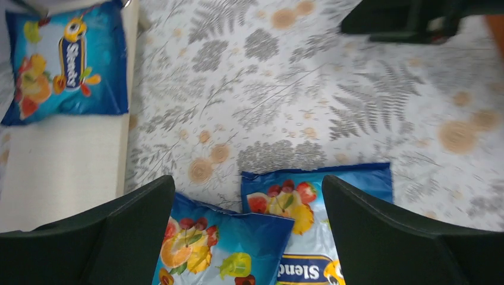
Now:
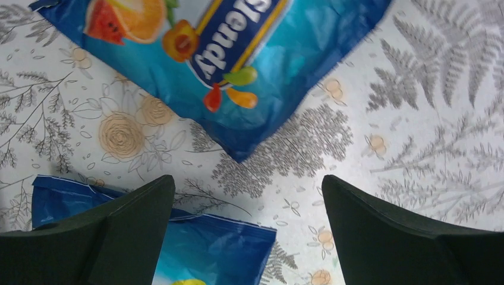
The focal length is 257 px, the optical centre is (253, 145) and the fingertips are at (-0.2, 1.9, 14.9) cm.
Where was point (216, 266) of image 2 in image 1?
[258, 243]
